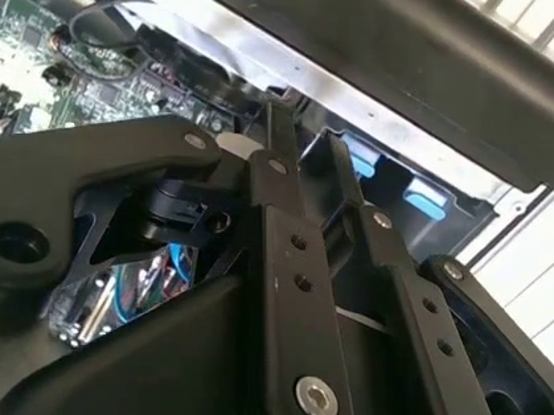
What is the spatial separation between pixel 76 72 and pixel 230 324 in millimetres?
306

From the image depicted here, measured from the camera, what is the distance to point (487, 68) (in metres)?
0.156

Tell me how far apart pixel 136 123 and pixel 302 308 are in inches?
2.08

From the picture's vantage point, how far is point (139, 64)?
329 mm

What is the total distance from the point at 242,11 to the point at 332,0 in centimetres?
2.8

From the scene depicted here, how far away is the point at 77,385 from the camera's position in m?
0.062

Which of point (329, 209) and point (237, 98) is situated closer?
point (329, 209)

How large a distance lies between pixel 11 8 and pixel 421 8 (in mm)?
283

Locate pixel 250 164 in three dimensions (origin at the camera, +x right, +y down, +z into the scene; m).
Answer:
(-0.006, -0.010, 0.120)

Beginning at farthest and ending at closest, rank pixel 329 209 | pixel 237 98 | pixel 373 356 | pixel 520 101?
1. pixel 237 98
2. pixel 520 101
3. pixel 329 209
4. pixel 373 356

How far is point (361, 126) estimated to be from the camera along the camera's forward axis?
0.170 metres

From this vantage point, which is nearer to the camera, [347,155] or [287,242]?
[287,242]

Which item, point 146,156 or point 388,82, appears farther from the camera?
point 388,82

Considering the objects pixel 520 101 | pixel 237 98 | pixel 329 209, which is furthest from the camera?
pixel 237 98

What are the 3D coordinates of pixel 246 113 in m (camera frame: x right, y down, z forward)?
(-0.020, -0.062, 0.339)

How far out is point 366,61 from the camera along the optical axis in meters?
0.158

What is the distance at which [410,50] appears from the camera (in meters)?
0.155

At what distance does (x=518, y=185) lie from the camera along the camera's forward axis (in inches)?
6.82

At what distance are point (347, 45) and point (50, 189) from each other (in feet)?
0.347

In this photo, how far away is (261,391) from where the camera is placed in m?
0.066

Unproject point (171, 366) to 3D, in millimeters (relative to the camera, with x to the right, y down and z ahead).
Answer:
(-14, 21, 70)

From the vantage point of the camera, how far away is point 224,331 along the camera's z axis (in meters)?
0.079

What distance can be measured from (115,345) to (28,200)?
0.081ft
